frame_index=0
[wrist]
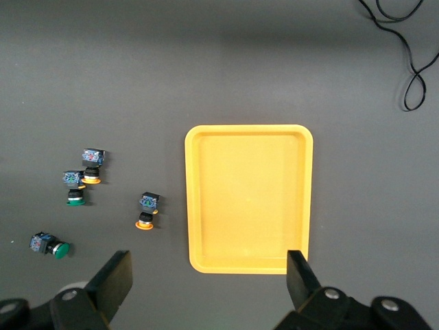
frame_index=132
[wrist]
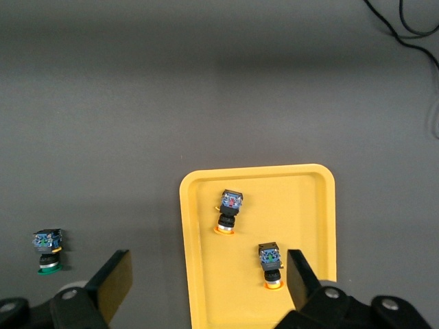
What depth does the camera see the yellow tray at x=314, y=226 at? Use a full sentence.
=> The yellow tray at x=314, y=226 has a depth from the camera of 48.7cm.
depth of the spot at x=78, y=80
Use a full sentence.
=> From the look of it, the spot at x=78, y=80 is 47.7cm from the camera.
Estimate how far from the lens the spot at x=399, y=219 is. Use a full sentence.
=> The depth at the spot at x=399, y=219 is 48.1cm.
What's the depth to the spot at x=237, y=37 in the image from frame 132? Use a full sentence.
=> The spot at x=237, y=37 in the image from frame 132 appears at a camera distance of 45.8cm.
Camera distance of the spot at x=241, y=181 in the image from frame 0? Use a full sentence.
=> The spot at x=241, y=181 in the image from frame 0 has a depth from the camera of 59.5cm.
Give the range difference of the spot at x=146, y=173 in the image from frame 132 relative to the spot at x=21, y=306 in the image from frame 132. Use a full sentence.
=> The distance from the camera to the spot at x=146, y=173 in the image from frame 132 exceeds that to the spot at x=21, y=306 in the image from frame 132 by 39.3cm.
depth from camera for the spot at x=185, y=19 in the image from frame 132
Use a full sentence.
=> The spot at x=185, y=19 in the image from frame 132 is at a depth of 45.8cm.
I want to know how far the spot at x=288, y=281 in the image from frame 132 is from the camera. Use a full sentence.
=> The spot at x=288, y=281 in the image from frame 132 appears at a camera distance of 14.6cm.
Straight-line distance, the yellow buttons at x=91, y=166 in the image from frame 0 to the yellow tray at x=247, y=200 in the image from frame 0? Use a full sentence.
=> Between the yellow buttons at x=91, y=166 in the image from frame 0 and the yellow tray at x=247, y=200 in the image from frame 0, the distance is 35.6cm.
